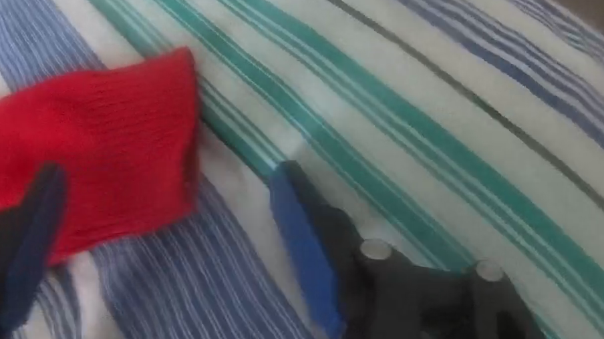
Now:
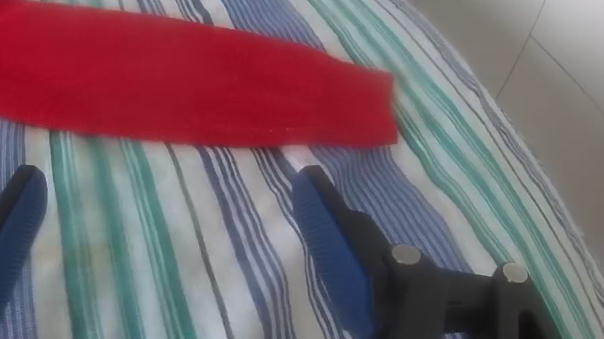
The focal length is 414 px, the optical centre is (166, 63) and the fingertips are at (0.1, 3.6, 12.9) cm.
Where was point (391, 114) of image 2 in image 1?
[205, 119]
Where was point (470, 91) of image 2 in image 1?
out of view
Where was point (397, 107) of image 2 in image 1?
[213, 101]
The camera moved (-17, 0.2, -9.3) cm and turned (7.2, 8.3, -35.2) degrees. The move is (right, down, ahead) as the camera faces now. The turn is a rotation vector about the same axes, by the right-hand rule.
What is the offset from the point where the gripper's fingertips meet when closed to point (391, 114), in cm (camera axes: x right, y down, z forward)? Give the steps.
Same point in image 1: (205, 119)
Lens distortion: too large to triangulate
Depth by eye ≈ 23.0 cm
Right of the camera ≈ 14.1 cm
Down from the camera ≈ 3.2 cm
Offset = (right, down, depth) − fingertips = (14.1, 3.2, 23.0) − (0.1, 3.6, 12.9) = (14.0, -0.4, 10.1) cm
Between the fingers? no
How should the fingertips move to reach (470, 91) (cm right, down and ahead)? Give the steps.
Same point in image 1: out of view, so can't triangulate
Depth by eye ≈ 23.9 cm
Right of the camera ≈ 21.9 cm
Down from the camera ≈ 2.0 cm
Offset = (right, down, depth) − fingertips = (21.9, 2.0, 23.9) − (0.1, 3.6, 12.9) = (21.8, -1.6, 11.0) cm
Between the fingers? no
